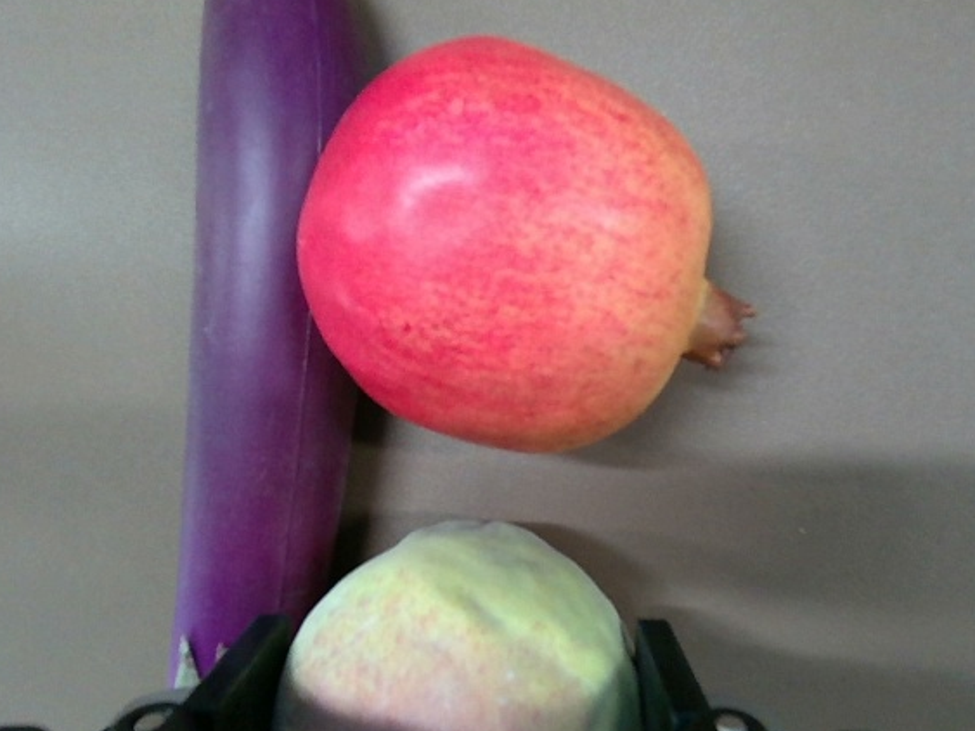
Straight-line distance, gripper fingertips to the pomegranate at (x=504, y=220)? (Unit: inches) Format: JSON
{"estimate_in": 4.3}

